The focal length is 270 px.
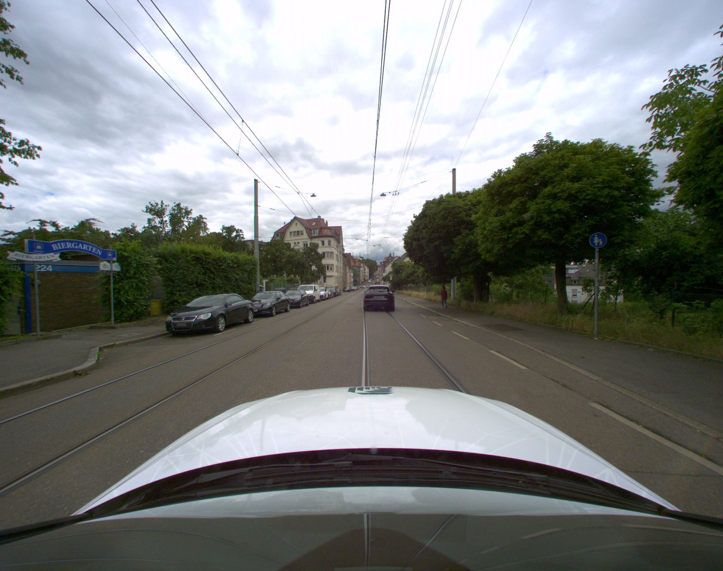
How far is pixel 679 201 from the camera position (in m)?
4.70

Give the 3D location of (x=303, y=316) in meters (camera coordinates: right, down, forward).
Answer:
(-3.27, 1.69, 14.05)

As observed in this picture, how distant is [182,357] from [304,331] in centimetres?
389

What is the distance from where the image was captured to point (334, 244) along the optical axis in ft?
245

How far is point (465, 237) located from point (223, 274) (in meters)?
14.5

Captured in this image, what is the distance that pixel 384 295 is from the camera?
16337 millimetres

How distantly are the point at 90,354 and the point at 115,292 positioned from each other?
5.18 metres

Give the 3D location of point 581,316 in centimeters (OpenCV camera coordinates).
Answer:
(699, 104, 881)

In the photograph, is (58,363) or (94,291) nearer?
(58,363)

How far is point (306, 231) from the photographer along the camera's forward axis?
241 feet

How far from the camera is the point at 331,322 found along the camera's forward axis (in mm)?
11701

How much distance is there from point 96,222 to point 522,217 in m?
29.3

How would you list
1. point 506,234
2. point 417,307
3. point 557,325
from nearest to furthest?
point 506,234
point 557,325
point 417,307

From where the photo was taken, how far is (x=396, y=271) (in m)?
49.1

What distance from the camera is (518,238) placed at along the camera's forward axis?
8408 millimetres

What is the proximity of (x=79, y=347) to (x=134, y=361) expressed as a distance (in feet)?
9.33

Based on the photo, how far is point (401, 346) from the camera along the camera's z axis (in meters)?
6.84

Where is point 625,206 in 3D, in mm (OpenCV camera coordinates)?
(7203, -2138, 7529)

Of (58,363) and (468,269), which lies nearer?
(58,363)

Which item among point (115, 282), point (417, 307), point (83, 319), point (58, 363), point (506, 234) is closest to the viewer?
point (58, 363)

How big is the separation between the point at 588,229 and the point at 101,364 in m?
13.8

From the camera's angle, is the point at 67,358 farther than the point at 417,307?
No

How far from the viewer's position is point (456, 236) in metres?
14.1
